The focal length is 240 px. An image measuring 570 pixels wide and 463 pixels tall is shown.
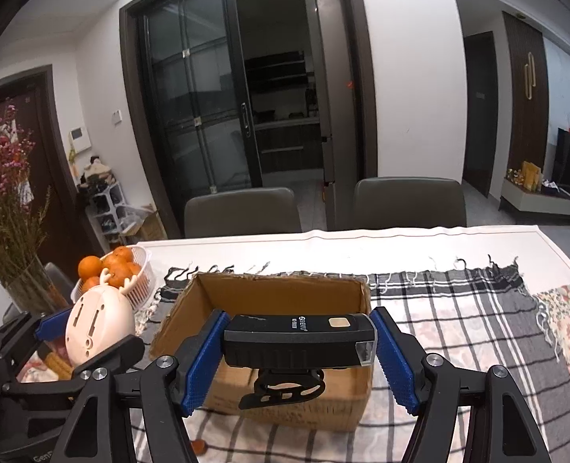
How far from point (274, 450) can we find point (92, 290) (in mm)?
284

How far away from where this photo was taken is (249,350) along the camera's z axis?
3.69 inches

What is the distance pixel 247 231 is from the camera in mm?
716

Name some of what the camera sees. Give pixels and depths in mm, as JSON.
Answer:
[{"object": "black bike light", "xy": [298, 341], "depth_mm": 90}, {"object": "cream gadget", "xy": [97, 325], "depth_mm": 110}, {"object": "box", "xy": [278, 292], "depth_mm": 300}]

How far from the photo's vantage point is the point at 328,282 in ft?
0.915

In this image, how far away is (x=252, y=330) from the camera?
95mm

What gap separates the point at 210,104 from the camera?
1361mm

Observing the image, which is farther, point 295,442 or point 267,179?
point 267,179

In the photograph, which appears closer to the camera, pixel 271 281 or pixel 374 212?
pixel 271 281

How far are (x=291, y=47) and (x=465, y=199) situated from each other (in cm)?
291.0

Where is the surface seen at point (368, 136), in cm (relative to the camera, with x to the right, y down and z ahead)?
(46.2, -53.8, 124.7)

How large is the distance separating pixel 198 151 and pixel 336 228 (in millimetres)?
1154

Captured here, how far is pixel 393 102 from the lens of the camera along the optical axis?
111.7cm

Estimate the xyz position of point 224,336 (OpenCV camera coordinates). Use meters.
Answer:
(-0.026, 0.044, 0.096)

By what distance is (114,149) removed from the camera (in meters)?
1.462

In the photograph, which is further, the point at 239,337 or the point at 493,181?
the point at 493,181

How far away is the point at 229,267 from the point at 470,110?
11.672 feet

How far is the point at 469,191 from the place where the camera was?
7.876 feet
